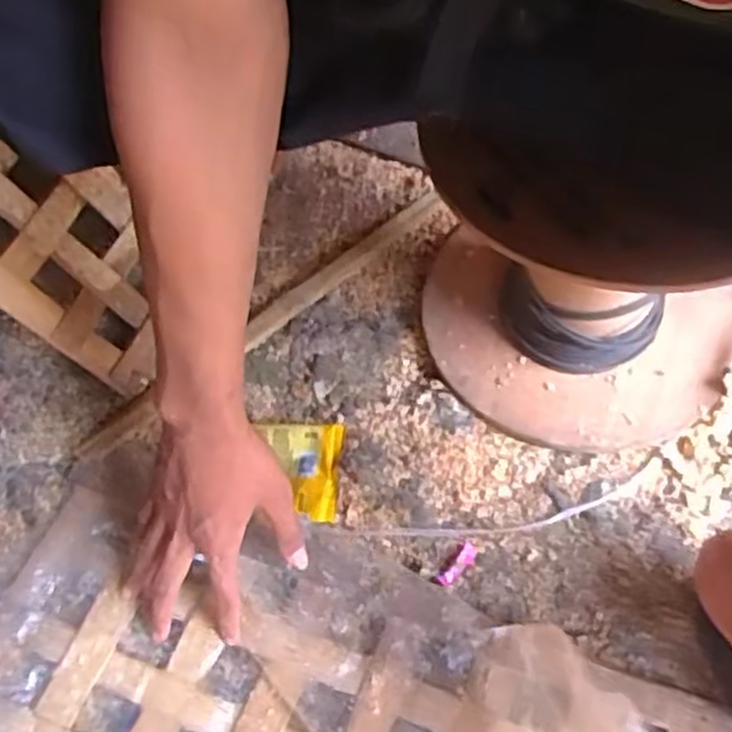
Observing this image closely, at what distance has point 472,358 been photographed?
704 millimetres

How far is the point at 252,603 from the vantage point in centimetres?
57.3

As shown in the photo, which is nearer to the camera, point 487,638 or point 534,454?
point 487,638

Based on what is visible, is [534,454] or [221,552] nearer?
[221,552]

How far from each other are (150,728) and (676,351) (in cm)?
52.0

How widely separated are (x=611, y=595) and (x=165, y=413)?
1.172 ft

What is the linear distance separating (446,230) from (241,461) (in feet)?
1.240

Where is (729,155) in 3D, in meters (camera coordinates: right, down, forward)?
(0.202, -0.117, 0.433)

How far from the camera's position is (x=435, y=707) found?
53.1 cm

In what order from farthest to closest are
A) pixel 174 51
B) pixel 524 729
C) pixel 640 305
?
pixel 640 305 → pixel 524 729 → pixel 174 51

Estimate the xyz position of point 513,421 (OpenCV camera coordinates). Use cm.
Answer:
(12.7, 4.7, 67.2)

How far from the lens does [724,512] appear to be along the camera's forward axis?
0.616m

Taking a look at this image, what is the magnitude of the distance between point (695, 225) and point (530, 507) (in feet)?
0.918

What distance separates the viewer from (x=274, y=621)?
557 millimetres

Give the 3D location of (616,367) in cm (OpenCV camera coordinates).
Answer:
(22.0, 0.1, 68.6)

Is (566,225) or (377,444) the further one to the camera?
(377,444)

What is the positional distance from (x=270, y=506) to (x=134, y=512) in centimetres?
15.9

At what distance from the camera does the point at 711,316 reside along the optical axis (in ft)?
2.301

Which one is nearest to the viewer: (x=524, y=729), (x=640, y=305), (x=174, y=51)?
(x=174, y=51)

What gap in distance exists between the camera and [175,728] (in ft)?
1.757

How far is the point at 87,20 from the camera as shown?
1.276 feet

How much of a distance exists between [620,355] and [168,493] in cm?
40.5

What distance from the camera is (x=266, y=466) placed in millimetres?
519
